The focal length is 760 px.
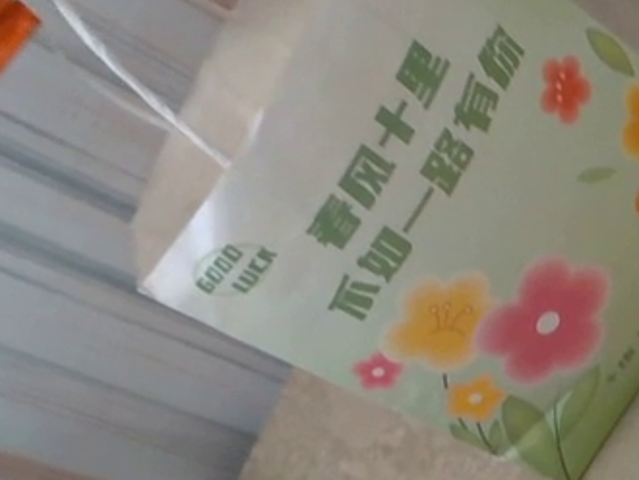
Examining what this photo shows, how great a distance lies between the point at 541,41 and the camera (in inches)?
12.44

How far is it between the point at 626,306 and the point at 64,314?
57.9 centimetres

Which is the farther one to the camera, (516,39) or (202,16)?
(202,16)

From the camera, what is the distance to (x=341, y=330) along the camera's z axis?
0.34m

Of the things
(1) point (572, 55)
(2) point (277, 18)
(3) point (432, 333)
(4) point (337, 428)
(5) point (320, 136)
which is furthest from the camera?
(4) point (337, 428)

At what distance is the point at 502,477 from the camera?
0.47 metres

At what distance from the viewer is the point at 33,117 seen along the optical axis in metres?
0.73

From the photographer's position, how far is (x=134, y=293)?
795 mm

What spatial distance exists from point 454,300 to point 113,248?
51.7 centimetres

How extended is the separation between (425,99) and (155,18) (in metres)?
0.52

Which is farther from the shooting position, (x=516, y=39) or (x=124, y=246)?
(x=124, y=246)

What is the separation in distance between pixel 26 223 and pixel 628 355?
57.8 centimetres

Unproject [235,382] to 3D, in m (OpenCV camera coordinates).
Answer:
(-0.094, 0.160, 0.851)

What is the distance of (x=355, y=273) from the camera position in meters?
0.32

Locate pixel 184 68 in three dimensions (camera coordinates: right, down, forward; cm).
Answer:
(-13.2, -16.7, 77.1)

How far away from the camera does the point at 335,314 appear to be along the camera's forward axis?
1.082ft

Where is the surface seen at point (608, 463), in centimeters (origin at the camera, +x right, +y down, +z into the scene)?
(15.8, 12.2, 40.3)

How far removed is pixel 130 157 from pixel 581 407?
528 mm

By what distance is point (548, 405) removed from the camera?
38.0 centimetres

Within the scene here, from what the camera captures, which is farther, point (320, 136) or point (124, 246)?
point (124, 246)

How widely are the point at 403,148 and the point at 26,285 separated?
1.846 feet

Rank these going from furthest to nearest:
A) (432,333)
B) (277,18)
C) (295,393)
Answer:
(295,393) → (277,18) → (432,333)

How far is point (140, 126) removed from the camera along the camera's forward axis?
76.7 centimetres
